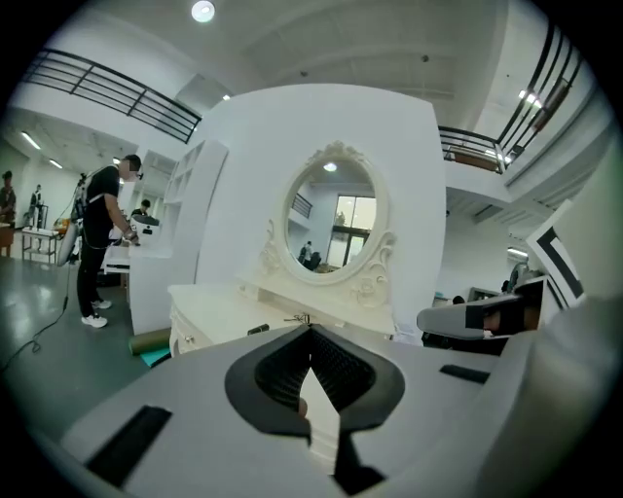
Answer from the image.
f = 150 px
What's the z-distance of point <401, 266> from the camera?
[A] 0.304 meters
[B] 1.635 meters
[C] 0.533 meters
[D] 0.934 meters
[C] 0.533 meters
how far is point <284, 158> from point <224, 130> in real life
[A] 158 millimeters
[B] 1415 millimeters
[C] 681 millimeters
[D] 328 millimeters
[B] 1415 millimeters
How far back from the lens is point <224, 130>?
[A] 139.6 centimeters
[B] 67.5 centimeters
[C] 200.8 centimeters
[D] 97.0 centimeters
[A] 139.6 centimeters
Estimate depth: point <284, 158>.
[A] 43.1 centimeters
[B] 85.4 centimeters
[B] 85.4 centimeters
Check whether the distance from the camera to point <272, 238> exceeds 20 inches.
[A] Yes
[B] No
[A] Yes
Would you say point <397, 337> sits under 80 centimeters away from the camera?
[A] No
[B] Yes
[B] Yes
